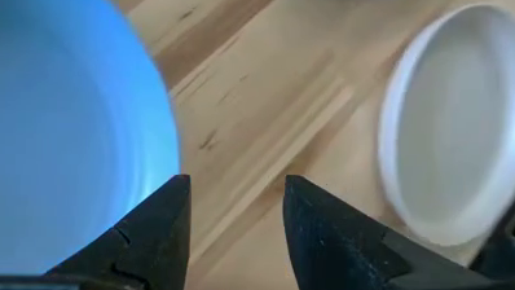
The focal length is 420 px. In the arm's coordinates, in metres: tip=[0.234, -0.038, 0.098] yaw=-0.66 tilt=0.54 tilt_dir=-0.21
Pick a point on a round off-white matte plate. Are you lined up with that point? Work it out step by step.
Round off-white matte plate: at (458, 115)
Going straight down, the gripper lands at: (119, 135)
Offset right in the image: about 0.284 m
Offset up in the image: about -0.007 m (as if seen from straight overhead; perspective puts the point's pixel above the landing spot)
Image right, in the arm's axes = (cos(yaw), sin(yaw)) = (cos(-0.66), sin(-0.66)) = (0.790, -0.613)
Image up, in the arm's axes = (-sin(yaw), cos(yaw)) = (0.613, 0.790)
Move = offset right * image right + offset up * image up = 0.284 * (0.790, -0.613) + (-0.007) * (0.613, 0.790) = (0.220, -0.180) m
Goal = tip + move = (0.234, -0.038) + (0.220, -0.180) = (0.454, -0.218) m
Distance to move = sqrt(0.220^2 + (-0.180)^2) = 0.284 m
Lined up (within 0.02 m)? 0.284 >= 0.02, so no
